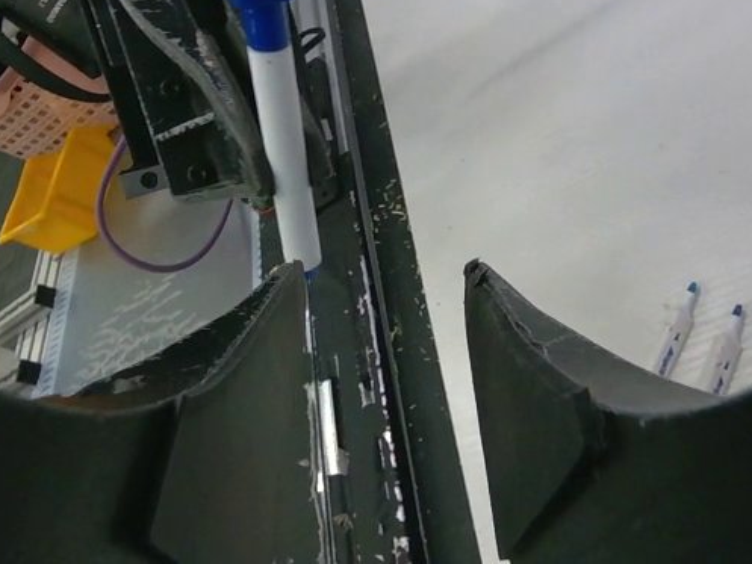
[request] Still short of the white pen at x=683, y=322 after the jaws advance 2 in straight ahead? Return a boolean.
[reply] True
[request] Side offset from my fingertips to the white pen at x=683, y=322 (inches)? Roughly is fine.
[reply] Right by 6 in.
